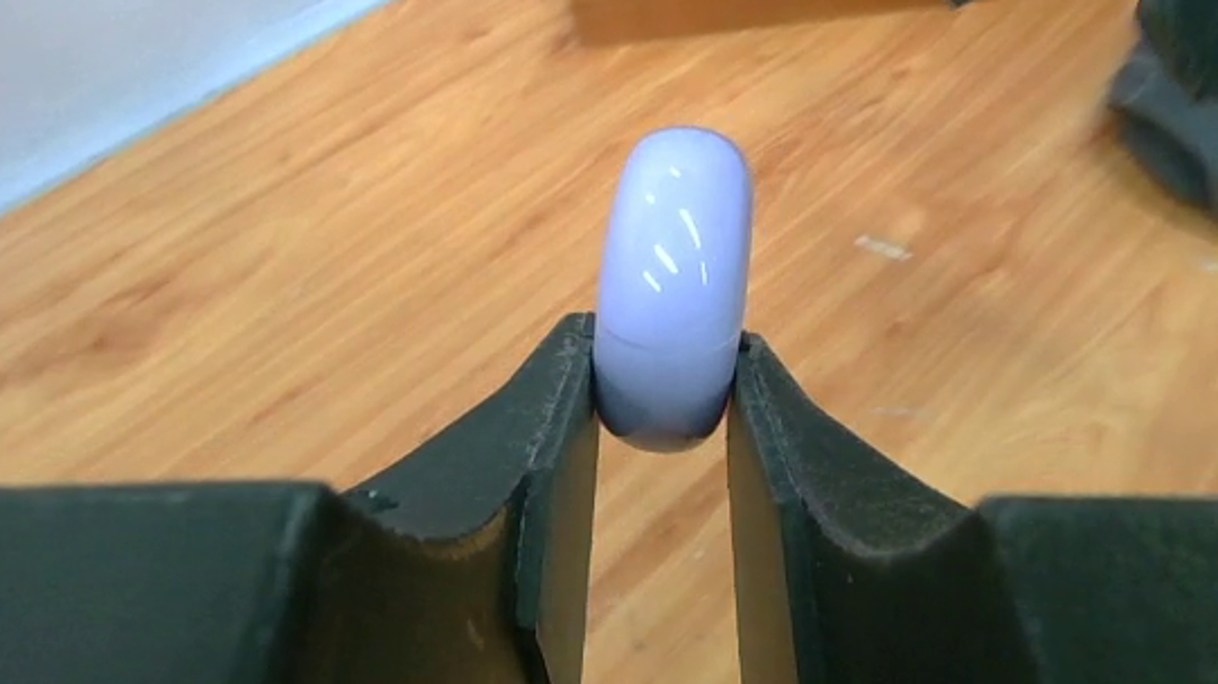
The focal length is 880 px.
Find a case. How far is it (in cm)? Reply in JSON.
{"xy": [672, 273], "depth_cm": 11.3}
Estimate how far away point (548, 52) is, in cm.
56.9
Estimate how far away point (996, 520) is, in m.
0.033
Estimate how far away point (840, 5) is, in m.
0.548
